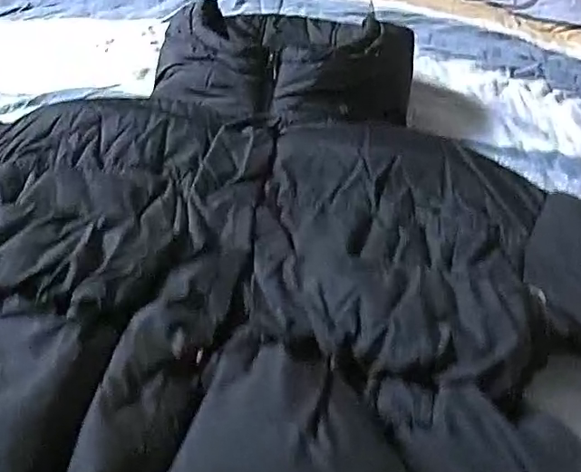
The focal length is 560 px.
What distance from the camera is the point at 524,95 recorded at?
2.721ft

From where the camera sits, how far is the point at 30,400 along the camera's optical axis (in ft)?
0.804

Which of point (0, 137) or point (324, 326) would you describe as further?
point (0, 137)

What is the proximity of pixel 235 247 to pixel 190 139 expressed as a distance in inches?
5.55

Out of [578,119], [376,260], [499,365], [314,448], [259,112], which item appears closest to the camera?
[314,448]

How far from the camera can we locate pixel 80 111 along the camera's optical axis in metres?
0.519

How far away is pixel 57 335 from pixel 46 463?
7.8cm

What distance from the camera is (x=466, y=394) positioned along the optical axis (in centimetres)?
29.8

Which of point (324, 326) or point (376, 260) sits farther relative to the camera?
point (376, 260)

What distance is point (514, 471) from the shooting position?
0.858ft

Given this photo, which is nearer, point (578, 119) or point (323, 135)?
point (323, 135)

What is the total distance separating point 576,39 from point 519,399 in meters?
1.283

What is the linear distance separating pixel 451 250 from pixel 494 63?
0.664 meters

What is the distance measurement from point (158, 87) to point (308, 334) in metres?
0.412

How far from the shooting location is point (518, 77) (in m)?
0.923

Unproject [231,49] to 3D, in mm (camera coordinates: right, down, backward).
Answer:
(-64, -210, -597)

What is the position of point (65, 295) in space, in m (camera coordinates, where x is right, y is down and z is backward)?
(-0.141, 0.034, -0.330)

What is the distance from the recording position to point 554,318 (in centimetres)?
36.1

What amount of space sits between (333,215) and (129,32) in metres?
0.621

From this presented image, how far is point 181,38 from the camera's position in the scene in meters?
0.635

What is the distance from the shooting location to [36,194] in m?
0.418

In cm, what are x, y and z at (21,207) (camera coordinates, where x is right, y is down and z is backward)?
(-20.0, -2.8, -38.5)

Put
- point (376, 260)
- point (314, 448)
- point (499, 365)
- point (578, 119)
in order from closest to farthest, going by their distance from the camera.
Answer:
1. point (314, 448)
2. point (499, 365)
3. point (376, 260)
4. point (578, 119)
